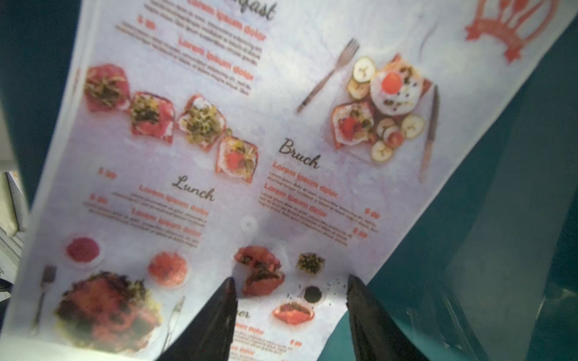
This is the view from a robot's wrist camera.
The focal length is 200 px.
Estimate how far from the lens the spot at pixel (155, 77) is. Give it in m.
It's 0.066 metres away.

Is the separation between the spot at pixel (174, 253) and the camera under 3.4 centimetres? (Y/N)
N

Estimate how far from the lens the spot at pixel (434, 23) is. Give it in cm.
I'd say 6.3 centimetres.

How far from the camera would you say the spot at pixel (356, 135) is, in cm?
7.2 centimetres.

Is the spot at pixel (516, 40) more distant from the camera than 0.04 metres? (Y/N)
Y

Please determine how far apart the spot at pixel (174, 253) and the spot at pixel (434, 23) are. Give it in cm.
11.9 centimetres or so.

